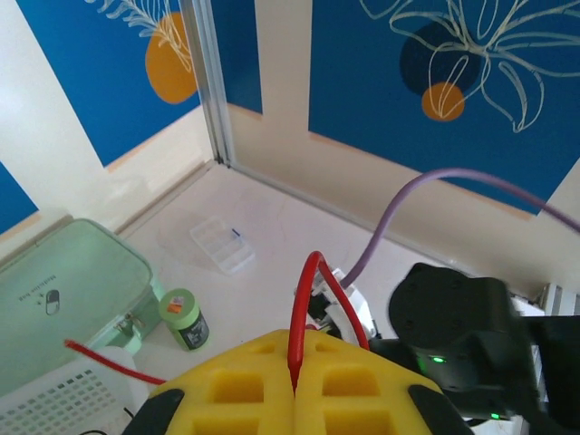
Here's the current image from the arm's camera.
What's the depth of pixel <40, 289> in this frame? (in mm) 512mm
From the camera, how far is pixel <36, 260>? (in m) 0.545m
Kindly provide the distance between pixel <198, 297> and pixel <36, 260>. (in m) 0.253m
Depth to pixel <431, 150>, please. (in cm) 57.8cm
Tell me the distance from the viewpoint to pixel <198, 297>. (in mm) 598mm
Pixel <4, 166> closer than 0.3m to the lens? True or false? false
